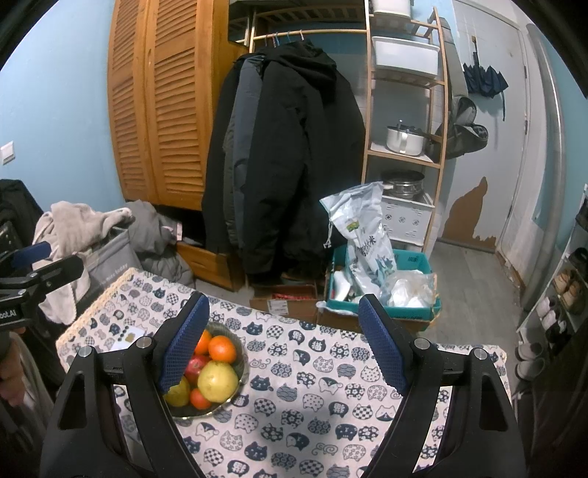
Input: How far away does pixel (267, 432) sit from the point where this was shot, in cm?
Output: About 27.7 centimeters.
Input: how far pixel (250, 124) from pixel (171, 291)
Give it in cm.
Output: About 52.8 centimeters.
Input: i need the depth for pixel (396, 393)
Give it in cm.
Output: About 33.7 centimeters.
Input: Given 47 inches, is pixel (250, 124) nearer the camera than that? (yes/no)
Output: Yes.
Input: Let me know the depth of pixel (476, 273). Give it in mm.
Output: About 1121 millimeters.
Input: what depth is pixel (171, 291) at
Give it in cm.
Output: About 57.6 centimeters.
